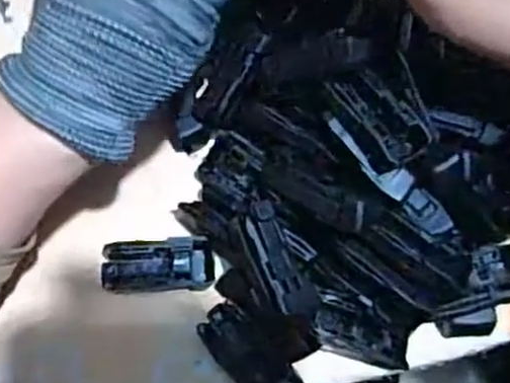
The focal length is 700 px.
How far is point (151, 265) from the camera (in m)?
0.286
